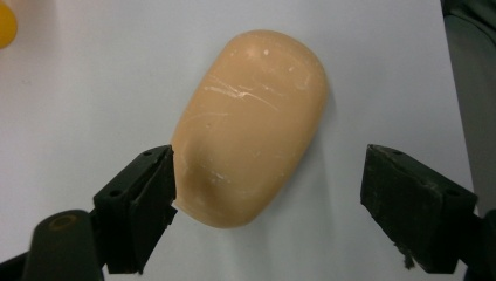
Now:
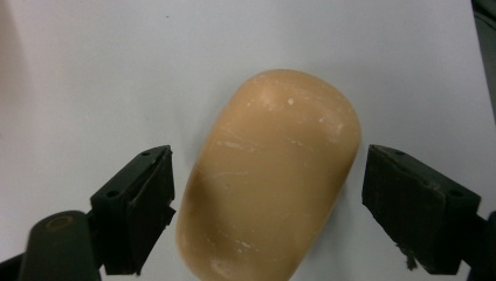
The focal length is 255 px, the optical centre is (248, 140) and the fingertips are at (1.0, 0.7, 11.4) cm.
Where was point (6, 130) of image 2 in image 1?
[33, 78]
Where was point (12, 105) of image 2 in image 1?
[41, 57]
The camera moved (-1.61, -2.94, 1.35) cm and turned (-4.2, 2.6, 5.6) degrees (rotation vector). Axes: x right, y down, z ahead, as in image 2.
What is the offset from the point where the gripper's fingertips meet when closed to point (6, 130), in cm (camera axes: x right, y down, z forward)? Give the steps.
Match in image 1: (33, 78)
Lens distortion: small
Without the rotation = (33, 78) rotated by (4.2, -2.6, -5.6) degrees = (2, 78)
Parallax in y = 78 - 130 = -52 px
Pixels from centre = 78 - 140 = -62 px
Depth = (focal length × move down - pixels from centre × move ahead) / parallax = (255 × (-2.94) - (-62) × 1.35) / (-52) = (-749.7 - (-83.7)) / (-52) = -666 / (-52) = 12.8 cm
Right of the camera ≈ -12.3 cm
Down from the camera ≈ -0.5 cm
Offset = (right, down, depth) - fingertips = (-12.3, -0.5, 12.8) - (1.0, 0.7, 11.4) = (-13.3, -1.2, 1.4) cm
Between the fingers? no
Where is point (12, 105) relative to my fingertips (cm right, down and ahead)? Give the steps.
Match in image 1: (41, 57)
Lens distortion: small
Without the rotation = (41, 57) rotated by (4.2, -2.6, -5.6) degrees = (7, 55)
Parallax in y = 55 - 105 = -50 px
Pixels from centre = 55 - 140 = -85 px
Depth = (focal length × move down - pixels from centre × move ahead) / parallax = (255 × (-2.94) - (-85) × 1.35) / (-50) = (-749.7 - (-114.75)) / (-50) = -634.95 / (-50) = 12.7 cm
Right of the camera ≈ -11.9 cm
Down from the camera ≈ -1.8 cm
Offset = (right, down, depth) - fingertips = (-11.9, -1.8, 12.7) - (1.0, 0.7, 11.4) = (-12.9, -2.5, 1.3) cm
Between the fingers? no
